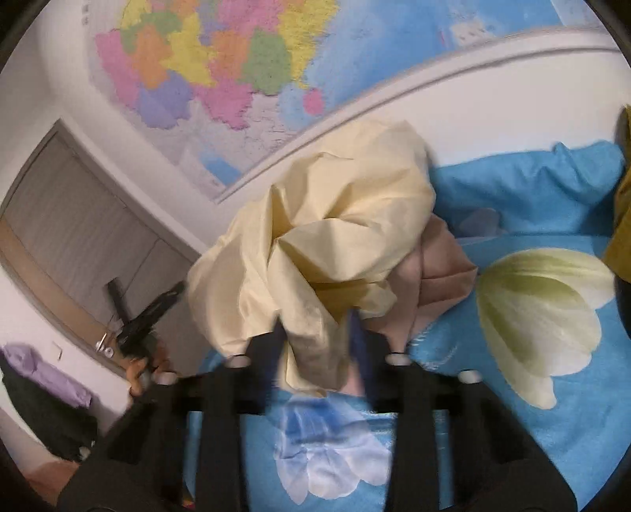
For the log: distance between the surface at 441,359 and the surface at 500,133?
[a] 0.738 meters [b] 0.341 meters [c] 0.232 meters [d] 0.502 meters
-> [c] 0.232 meters
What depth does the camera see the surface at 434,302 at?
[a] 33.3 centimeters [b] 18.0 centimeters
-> [b] 18.0 centimeters
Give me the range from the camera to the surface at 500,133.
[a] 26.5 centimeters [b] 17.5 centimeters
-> [b] 17.5 centimeters
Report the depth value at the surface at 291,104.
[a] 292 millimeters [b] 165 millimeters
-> [a] 292 millimeters
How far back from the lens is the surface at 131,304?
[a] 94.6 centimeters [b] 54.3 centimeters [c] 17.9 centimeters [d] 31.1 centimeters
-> [a] 94.6 centimeters
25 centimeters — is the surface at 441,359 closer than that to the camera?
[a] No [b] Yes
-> [b] Yes
